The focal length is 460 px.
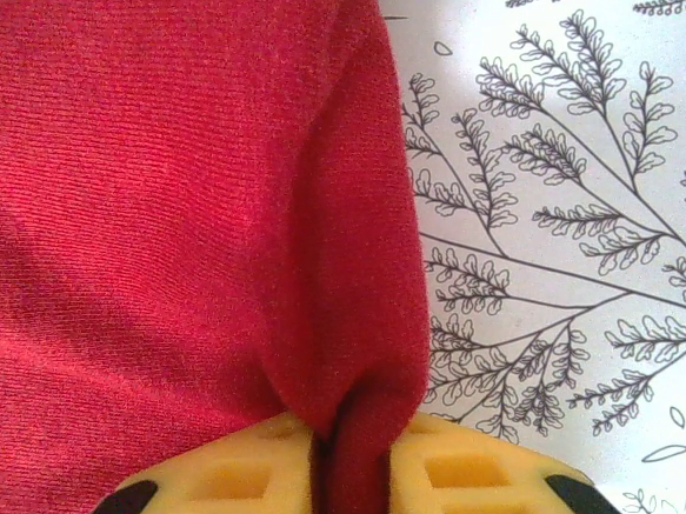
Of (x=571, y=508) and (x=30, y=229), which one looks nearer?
(x=571, y=508)

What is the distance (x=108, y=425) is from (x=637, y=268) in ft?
0.396

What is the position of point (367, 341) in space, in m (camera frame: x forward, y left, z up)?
(0.088, -0.005, -0.016)

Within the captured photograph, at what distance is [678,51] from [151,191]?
0.113m

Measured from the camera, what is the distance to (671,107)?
3.68 inches

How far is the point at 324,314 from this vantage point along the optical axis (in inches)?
3.68

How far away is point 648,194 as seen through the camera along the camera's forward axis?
9.5cm

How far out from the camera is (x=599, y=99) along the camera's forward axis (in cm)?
9.5

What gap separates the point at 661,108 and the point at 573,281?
40 mm

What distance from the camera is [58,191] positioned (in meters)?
0.100

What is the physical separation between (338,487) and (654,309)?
7.4cm

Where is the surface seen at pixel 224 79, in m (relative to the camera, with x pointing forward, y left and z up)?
(0.091, 0.024, 0.035)

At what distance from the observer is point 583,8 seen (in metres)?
0.094

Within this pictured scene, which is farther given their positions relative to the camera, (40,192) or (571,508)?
(40,192)

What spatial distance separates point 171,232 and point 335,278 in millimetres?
37

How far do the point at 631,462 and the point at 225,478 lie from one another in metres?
0.085

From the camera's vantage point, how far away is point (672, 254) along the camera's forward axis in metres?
0.095

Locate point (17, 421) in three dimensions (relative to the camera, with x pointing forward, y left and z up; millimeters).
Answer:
(106, 76, -38)

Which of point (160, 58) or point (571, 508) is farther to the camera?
point (160, 58)

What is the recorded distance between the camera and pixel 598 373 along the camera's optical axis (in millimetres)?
98

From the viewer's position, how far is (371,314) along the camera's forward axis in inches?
3.52
